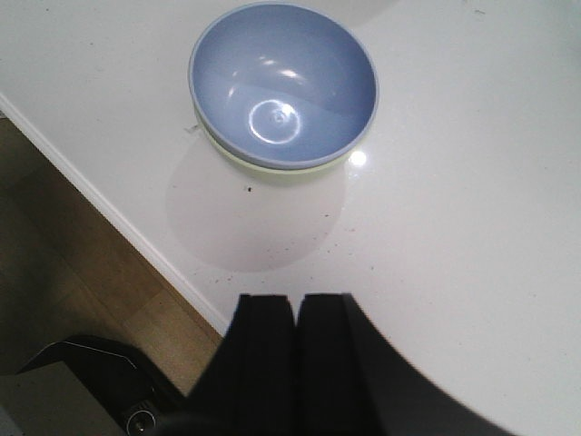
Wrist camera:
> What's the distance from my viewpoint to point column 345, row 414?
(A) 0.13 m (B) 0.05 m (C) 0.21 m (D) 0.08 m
D
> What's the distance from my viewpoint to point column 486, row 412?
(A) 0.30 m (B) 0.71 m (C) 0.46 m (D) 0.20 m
A
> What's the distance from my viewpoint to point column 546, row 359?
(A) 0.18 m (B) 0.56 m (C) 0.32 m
C
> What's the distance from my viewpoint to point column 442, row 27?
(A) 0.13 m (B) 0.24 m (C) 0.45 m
C
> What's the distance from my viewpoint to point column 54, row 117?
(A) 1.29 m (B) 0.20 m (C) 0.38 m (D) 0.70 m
C
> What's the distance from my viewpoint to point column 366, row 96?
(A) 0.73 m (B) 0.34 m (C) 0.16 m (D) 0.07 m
B
